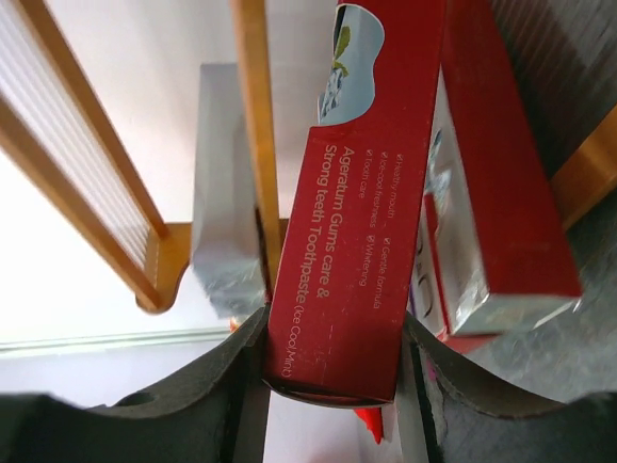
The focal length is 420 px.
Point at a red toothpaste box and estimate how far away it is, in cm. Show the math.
Location: (337, 314)
Edges: (297, 189), (419, 207)
Span in the image = sqrt((419 - 297)^2 + (207 - 189)^2) = 123 px
True span ≈ 3.8 cm
Distance from the camera = focal length * true span / span in the image = 420 * 3.8 / 123 = 13.0 cm
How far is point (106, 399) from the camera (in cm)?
103.9
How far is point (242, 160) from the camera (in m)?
0.258
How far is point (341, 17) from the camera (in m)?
0.152
